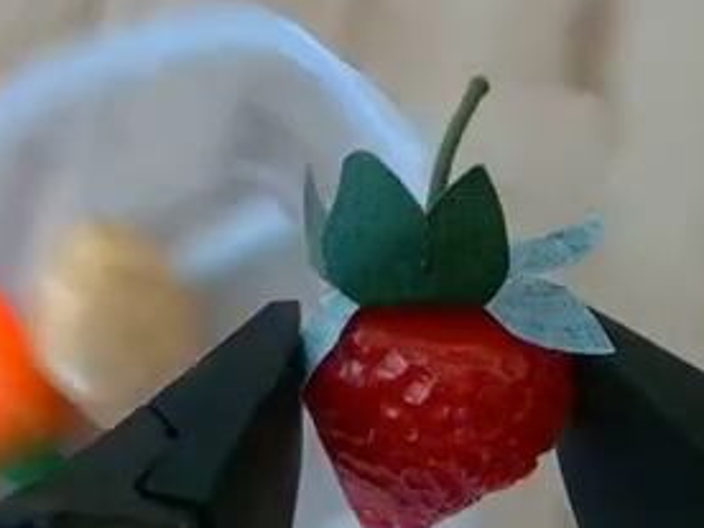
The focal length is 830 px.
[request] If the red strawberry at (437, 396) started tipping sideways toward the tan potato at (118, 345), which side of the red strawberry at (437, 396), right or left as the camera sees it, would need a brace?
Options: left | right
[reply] left
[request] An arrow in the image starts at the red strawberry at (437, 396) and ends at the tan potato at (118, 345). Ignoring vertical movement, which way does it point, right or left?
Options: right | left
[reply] left
